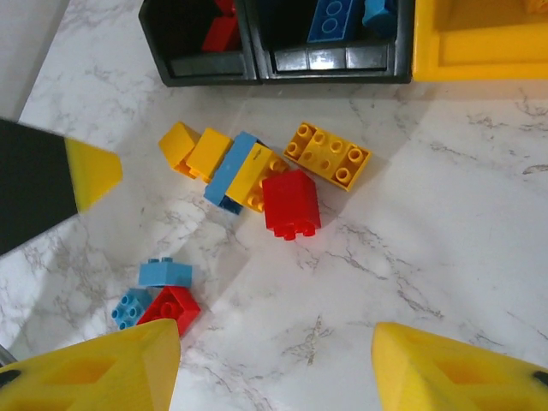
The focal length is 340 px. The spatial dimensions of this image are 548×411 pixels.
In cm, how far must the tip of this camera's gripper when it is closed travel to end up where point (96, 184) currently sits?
11.8

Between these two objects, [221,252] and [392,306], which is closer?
[392,306]

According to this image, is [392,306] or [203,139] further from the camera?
[203,139]

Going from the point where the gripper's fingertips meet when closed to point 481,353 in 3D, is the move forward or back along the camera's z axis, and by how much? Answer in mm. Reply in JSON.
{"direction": "back", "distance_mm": 22}

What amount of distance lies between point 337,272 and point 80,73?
485 mm

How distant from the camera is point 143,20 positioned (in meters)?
0.307

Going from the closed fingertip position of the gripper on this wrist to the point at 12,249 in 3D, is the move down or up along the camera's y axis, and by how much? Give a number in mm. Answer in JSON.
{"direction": "up", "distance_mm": 19}

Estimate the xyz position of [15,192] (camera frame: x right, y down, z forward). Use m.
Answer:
(-0.104, -0.007, 0.135)

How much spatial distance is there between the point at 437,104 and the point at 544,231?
4.20 inches

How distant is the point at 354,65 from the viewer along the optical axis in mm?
239

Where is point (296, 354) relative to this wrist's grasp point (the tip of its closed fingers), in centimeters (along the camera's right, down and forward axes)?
(1.6, 6.8, 14.8)

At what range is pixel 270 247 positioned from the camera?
27.3cm

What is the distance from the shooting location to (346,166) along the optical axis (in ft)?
0.803

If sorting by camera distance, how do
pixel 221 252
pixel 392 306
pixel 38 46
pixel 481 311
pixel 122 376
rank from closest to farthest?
pixel 122 376
pixel 481 311
pixel 392 306
pixel 221 252
pixel 38 46

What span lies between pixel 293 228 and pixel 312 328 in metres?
0.073

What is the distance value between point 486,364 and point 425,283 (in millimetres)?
157

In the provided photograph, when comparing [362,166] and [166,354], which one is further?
[362,166]

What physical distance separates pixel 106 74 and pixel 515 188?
485mm

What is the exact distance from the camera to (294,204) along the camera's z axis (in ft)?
0.775

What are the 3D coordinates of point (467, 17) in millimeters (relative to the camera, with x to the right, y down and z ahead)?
(140, -137, 240)

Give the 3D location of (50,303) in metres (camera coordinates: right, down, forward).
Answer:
(-0.258, 0.110, 0.386)

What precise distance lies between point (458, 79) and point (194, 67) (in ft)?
0.741

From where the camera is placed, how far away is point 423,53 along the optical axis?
0.683 feet

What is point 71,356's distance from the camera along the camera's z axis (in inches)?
2.77

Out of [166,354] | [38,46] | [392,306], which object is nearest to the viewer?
[166,354]

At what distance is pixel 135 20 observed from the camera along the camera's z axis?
18.05 inches

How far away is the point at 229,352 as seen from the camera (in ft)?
0.873
